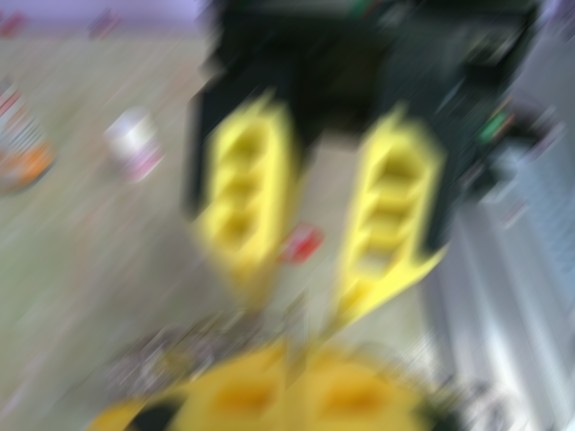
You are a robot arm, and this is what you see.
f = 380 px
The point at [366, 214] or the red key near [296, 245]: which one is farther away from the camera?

the red key near [296, 245]

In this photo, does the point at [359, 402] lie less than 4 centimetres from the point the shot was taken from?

no

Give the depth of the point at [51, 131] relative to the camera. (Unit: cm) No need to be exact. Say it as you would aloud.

forty-three centimetres

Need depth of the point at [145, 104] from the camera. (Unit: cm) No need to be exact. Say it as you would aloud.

forty-seven centimetres

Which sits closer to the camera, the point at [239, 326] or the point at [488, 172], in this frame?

the point at [239, 326]

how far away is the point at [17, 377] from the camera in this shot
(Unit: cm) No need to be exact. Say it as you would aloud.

twenty-four centimetres

